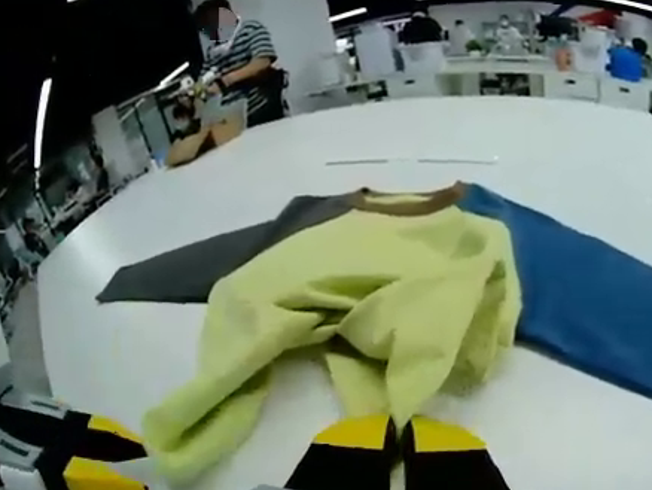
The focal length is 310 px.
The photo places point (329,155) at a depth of 0.61m.
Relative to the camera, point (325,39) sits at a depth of 2.90m.
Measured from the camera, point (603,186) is 0.27m away.
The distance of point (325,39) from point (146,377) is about 3.53m.
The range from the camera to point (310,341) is 0.20m.
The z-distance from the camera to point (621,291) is 0.15m.
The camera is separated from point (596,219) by 0.23m.
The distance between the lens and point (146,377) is 0.24m.
